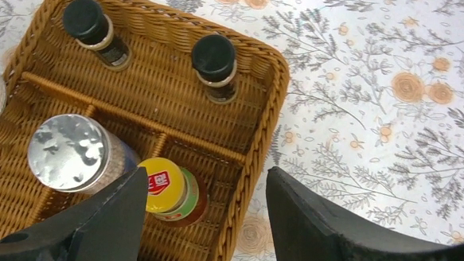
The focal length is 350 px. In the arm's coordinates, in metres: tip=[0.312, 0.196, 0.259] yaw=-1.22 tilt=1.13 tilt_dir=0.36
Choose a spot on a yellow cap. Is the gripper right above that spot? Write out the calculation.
Yellow cap: pixel (165, 174)
Where the gripper would land: (213, 202)
Gap right in the image ≈ -0.026 m
Gap up in the image ≈ 0.006 m
Image right, in the arm's axes = (cos(yaw), sin(yaw)) = (cos(-1.22), sin(-1.22)) = (0.344, -0.939)
Image up, in the arm's axes = (-sin(yaw), cos(yaw)) = (0.939, 0.344)
Move = gap right × image right + gap up × image up = -0.026 × (0.344, -0.939) + 0.006 × (0.939, 0.344) = (-0.003, 0.026) m
Goal = tip + move = (0.312, 0.196) + (-0.003, 0.026) = (0.309, 0.222) m
Length of the move = √((-0.003)² + 0.026²) = 0.026 m
Lined up (within 0.02 m)? 0.026 ≥ 0.02, so no
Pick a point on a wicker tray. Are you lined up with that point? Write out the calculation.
Wicker tray: pixel (146, 101)
Where the gripper would land: (213, 202)
Gap right in the image ≈ -0.081 m
Gap up in the image ≈ 0.120 m
Image right, in the arm's axes = (cos(yaw), sin(yaw)) = (cos(-1.22), sin(-1.22)) = (0.344, -0.939)
Image up, in the arm's axes = (-sin(yaw), cos(yaw)) = (0.939, 0.344)
Move = gap right × image right + gap up × image up = -0.081 × (0.344, -0.939) + 0.120 × (0.939, 0.344) = (0.085, 0.117) m
Goal = tip + move = (0.312, 0.196) + (0.085, 0.117) = (0.397, 0.313) m
Length of the move = √(0.085² + 0.117²) = 0.145 m
Lined up (within 0.02 m)? 0.145 ≥ 0.02, so no
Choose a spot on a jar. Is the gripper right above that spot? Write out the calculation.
Jar: pixel (80, 157)
Where the gripper would land: (213, 202)
Gap right in the image ≈ -0.094 m
Gap up in the image ≈ 0.025 m
Image right, in the arm's axes = (cos(yaw), sin(yaw)) = (cos(-1.22), sin(-1.22)) = (0.344, -0.939)
Image up, in the arm's axes = (-sin(yaw), cos(yaw)) = (0.939, 0.344)
Move = gap right × image right + gap up × image up = -0.094 × (0.344, -0.939) + 0.025 × (0.939, 0.344) = (-0.009, 0.097) m
Goal = tip + move = (0.312, 0.196) + (-0.009, 0.097) = (0.303, 0.293) m
Length of the move = √((-0.009)² + 0.097²) = 0.097 m
Lined up (within 0.02 m)? 0.097 ≥ 0.02, so no
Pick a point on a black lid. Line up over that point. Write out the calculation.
Black lid: pixel (214, 55)
Where the gripper would land: (213, 202)
Gap right in the image ≈ 0.004 m
Gap up in the image ≈ 0.124 m
Image right, in the arm's axes = (cos(yaw), sin(yaw)) = (cos(-1.22), sin(-1.22)) = (0.344, -0.939)
Image up, in the arm's axes = (-sin(yaw), cos(yaw)) = (0.939, 0.344)
Move = gap right × image right + gap up × image up = 0.004 × (0.344, -0.939) + 0.124 × (0.939, 0.344) = (0.118, 0.039) m
Goal = tip + move = (0.312, 0.196) + (0.118, 0.039) = (0.430, 0.235) m
Length of the move = √(0.118² + 0.039²) = 0.124 m
Lined up before moving (within 0.02 m)? 0.124 ≥ 0.02, so no
